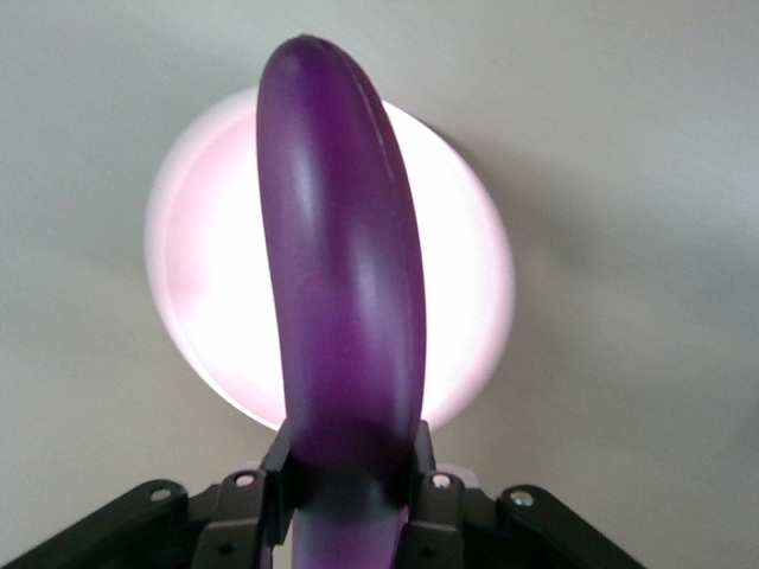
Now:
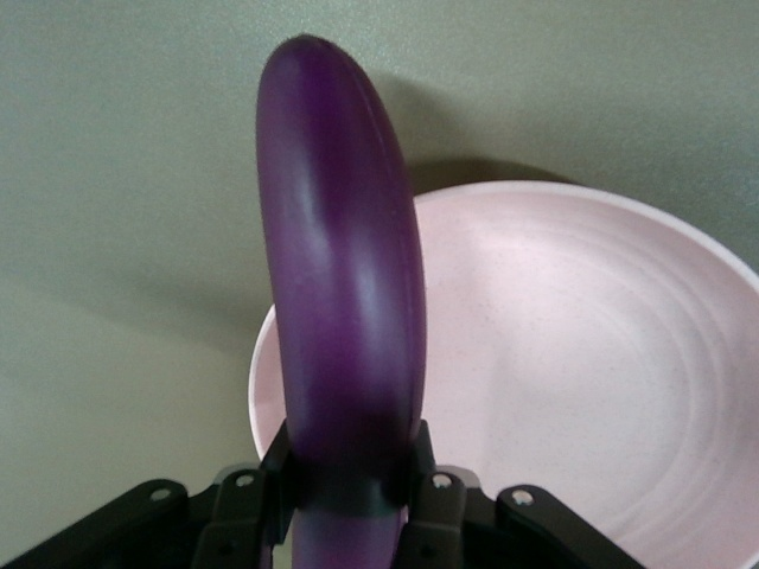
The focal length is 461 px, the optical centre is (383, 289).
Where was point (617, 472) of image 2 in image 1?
hidden
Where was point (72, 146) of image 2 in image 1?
[37, 77]
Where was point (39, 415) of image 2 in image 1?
[5, 294]
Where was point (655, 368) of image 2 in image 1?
hidden
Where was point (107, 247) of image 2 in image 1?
[59, 151]
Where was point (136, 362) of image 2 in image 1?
[78, 243]
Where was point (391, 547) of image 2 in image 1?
moved
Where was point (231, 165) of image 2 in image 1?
[142, 89]
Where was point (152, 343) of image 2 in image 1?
[89, 227]
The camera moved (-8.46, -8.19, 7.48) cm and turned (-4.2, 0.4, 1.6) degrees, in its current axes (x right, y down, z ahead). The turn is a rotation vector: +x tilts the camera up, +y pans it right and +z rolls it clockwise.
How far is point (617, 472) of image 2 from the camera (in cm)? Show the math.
Match in image 1: hidden, so can't triangulate
Estimated depth ≈ 18.2 cm
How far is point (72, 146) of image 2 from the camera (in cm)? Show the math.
Match in image 1: (37, 77)
Lens distortion: small
Without the rotation = (37, 77) rotated by (4.2, -0.4, -1.6) degrees = (12, 44)
Parallax in y = 44 - 146 = -102 px
Pixels from centre = 44 - 289 = -245 px
Depth = (focal length × move down - pixels from centre × move ahead) / parallax = (461 × (-8.19) - (-245) × 7.48) / (-102) = (-3775.59 - (-1832.6)) / (-102) = -1942.99 / (-102) = 19.0 cm
